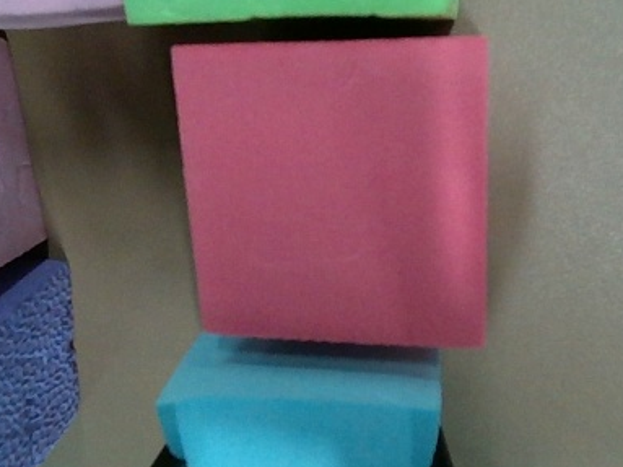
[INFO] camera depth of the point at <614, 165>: 16.1 cm.
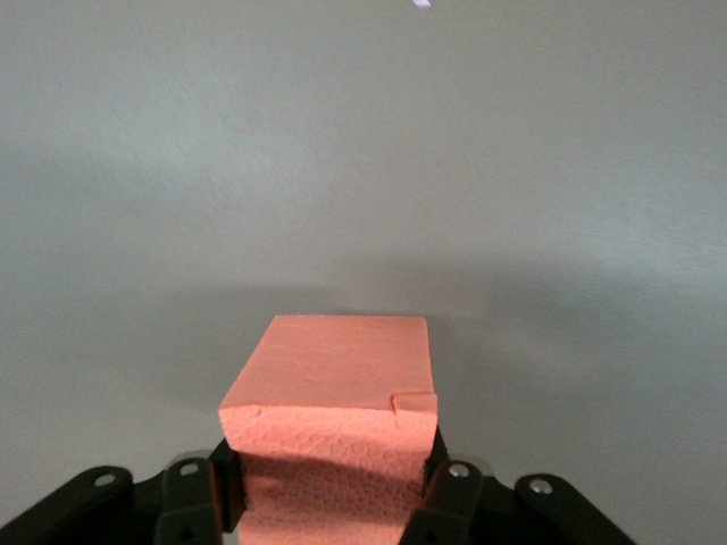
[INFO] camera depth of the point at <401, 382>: 13.1 cm.
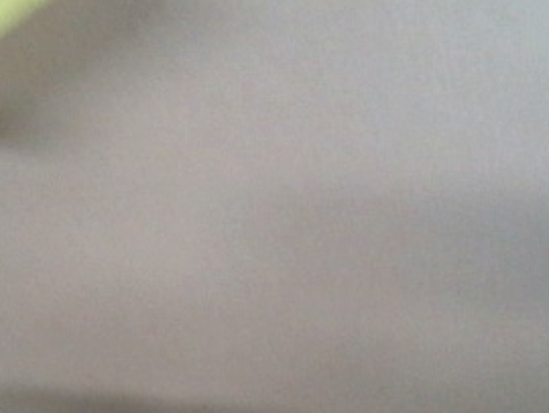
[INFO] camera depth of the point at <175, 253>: 20.6 cm.
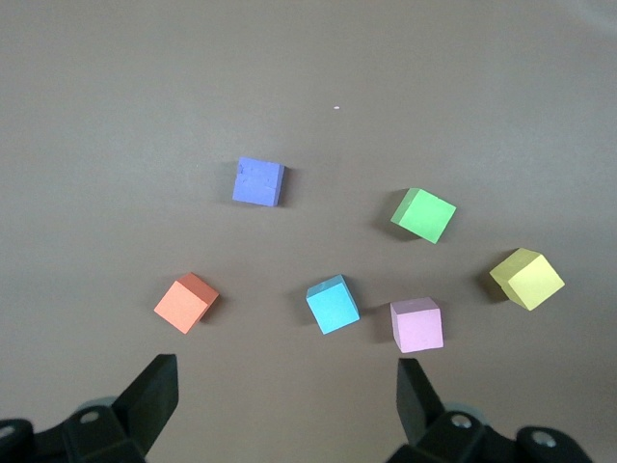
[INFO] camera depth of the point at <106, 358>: 62.7 cm.
